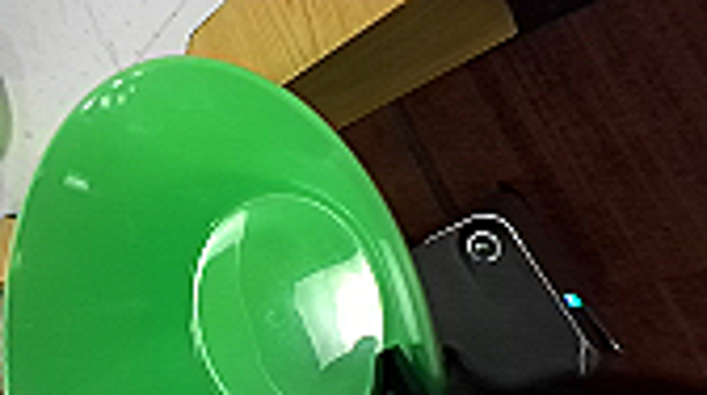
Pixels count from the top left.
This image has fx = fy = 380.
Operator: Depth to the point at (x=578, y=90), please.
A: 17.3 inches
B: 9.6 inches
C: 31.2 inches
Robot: C
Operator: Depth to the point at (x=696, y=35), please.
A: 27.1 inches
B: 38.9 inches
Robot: A
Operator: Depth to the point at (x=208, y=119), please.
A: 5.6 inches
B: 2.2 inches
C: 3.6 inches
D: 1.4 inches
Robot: A
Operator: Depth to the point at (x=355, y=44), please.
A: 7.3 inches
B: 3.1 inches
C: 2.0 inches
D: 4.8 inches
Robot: A
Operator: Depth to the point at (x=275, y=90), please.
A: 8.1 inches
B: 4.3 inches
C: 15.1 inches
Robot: B
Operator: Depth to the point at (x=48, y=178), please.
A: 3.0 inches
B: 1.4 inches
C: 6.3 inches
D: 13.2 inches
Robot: C
